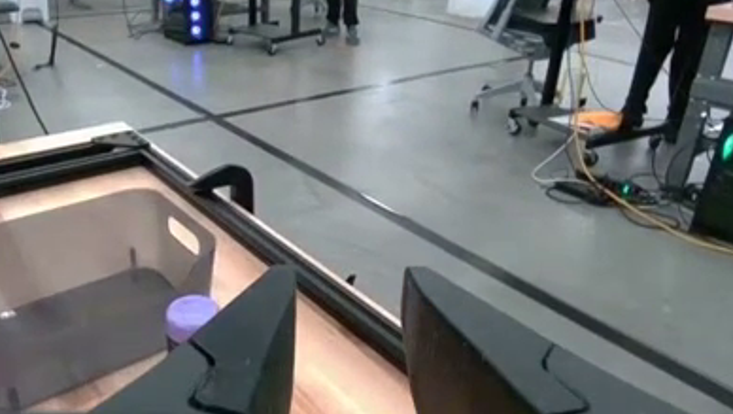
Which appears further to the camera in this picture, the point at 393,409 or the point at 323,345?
the point at 323,345

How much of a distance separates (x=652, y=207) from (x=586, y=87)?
107.5cm

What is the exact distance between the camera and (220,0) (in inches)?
211.80

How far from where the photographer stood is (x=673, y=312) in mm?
2201

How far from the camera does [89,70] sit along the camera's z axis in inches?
164.55

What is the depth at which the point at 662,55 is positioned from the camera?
125.29 inches

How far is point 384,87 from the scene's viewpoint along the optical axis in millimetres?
4282

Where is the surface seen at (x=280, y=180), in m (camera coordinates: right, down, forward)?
(-0.405, -0.123, 2.838)

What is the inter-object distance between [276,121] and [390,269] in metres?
1.588

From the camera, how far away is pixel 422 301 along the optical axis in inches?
3.62

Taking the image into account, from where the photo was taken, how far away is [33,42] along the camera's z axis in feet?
15.583

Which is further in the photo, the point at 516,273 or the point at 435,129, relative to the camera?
the point at 435,129

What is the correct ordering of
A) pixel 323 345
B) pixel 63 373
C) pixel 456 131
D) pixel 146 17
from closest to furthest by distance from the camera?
pixel 63 373 < pixel 323 345 < pixel 456 131 < pixel 146 17

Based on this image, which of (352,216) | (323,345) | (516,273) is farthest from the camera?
(352,216)

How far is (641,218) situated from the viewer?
2836 millimetres

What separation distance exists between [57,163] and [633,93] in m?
3.146

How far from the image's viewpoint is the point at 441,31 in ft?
19.612

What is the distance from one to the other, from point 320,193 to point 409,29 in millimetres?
3703

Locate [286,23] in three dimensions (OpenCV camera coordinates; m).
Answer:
(-0.724, -1.639, 5.404)

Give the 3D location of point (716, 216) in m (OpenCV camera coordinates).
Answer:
(1.426, 0.036, 2.701)

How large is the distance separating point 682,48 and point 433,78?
1.745 m

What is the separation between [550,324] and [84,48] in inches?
166.37
